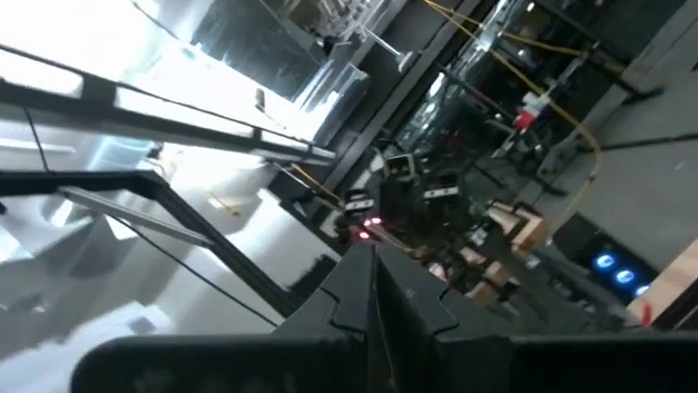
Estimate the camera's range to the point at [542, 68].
182.5 inches
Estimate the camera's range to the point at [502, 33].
184.6 inches
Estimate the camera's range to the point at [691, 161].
103.1 inches
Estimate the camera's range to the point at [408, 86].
197.9 inches
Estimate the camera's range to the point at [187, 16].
69.7 inches
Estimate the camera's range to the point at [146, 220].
26.8 inches
